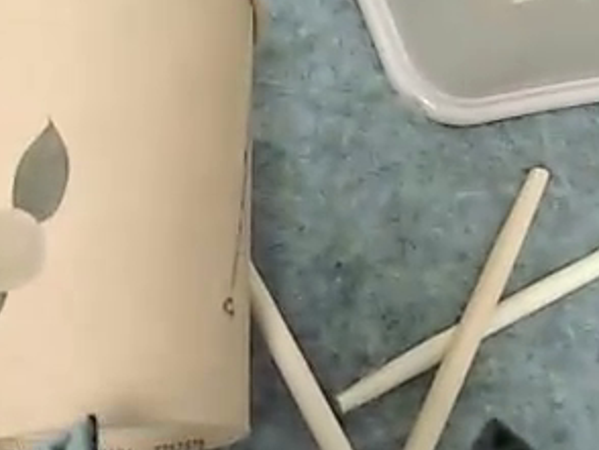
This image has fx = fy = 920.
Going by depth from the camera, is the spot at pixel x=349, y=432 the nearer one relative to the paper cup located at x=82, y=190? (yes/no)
No.
